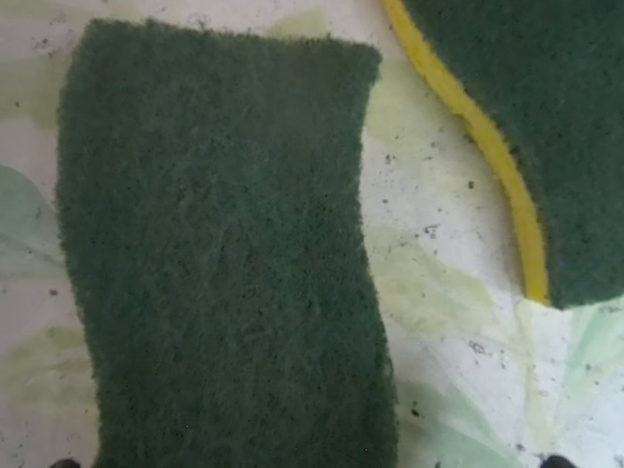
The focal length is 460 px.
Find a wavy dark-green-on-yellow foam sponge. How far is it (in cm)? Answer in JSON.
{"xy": [208, 126], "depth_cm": 10.3}
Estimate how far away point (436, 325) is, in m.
0.125
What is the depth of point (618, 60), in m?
0.105
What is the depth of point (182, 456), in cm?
10.0
